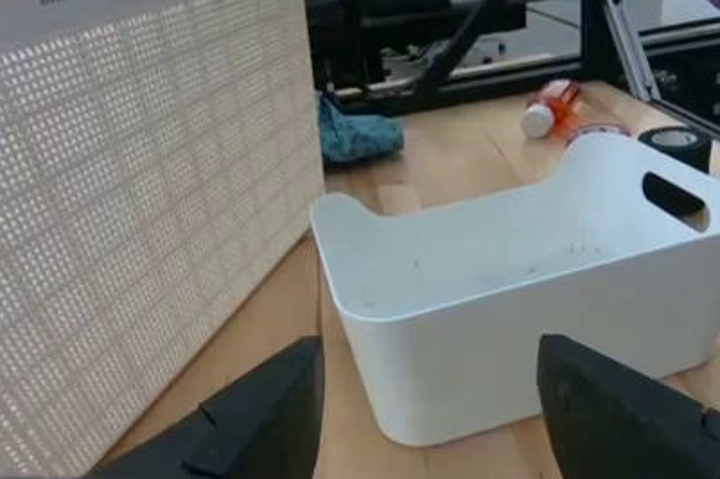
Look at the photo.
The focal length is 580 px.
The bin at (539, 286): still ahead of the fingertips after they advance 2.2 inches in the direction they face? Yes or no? Yes.
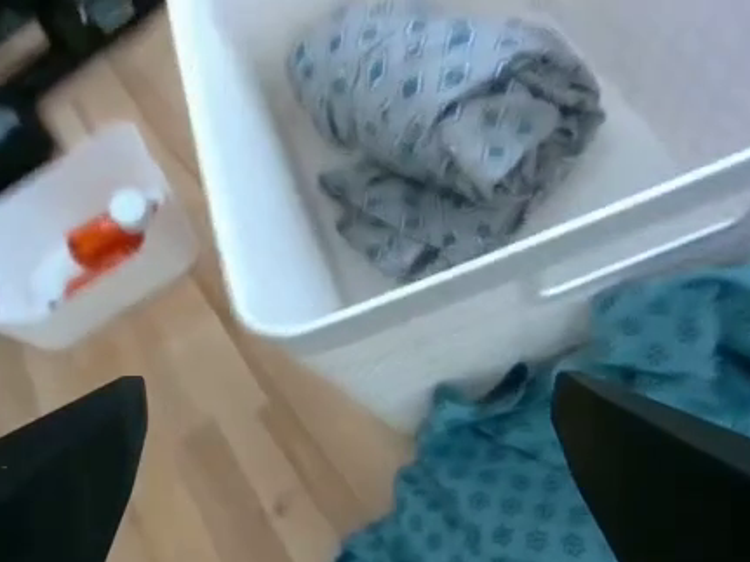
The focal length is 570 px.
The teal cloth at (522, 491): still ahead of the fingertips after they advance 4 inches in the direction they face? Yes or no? Yes.
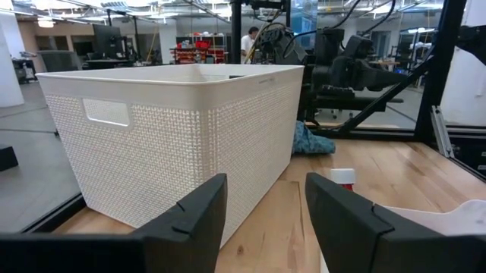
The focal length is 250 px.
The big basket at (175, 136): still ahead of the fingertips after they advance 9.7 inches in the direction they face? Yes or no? No.
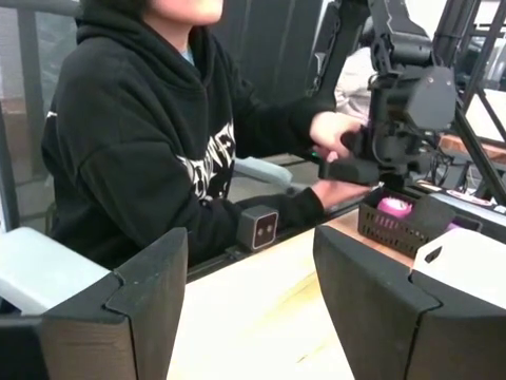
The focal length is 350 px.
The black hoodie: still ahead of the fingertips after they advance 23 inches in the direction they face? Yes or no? No.
